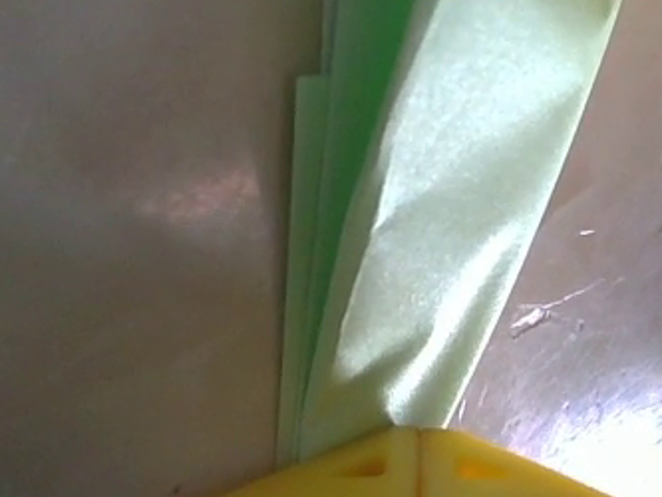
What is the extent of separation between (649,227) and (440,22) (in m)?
0.063

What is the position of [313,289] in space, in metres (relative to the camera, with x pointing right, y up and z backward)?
(-0.002, -0.004, -0.078)

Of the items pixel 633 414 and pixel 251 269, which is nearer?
pixel 251 269

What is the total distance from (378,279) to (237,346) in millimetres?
16

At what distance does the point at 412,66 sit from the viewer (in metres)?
0.075

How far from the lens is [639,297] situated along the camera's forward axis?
0.409ft

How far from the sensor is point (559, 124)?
0.295ft

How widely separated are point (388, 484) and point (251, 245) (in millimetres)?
27

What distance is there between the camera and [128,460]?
0.072 meters

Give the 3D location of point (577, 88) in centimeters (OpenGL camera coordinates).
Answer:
(2.9, 1.9, -9.0)

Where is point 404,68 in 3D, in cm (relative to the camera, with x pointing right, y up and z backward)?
(0.7, 1.7, -7.4)

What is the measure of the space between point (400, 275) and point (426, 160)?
0.013 metres

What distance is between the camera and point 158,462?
0.074 metres

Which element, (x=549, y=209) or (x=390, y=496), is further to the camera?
(x=549, y=209)

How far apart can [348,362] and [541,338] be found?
0.039 m

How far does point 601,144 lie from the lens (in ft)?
0.339

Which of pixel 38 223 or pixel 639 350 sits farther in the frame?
pixel 639 350

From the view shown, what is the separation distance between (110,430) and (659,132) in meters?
0.086

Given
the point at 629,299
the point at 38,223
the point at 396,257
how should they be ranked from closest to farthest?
the point at 38,223
the point at 396,257
the point at 629,299

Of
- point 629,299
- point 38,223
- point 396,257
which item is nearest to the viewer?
point 38,223

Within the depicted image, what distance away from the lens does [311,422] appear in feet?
0.274

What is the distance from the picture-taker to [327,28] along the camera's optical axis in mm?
69

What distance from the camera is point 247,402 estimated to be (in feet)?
0.258
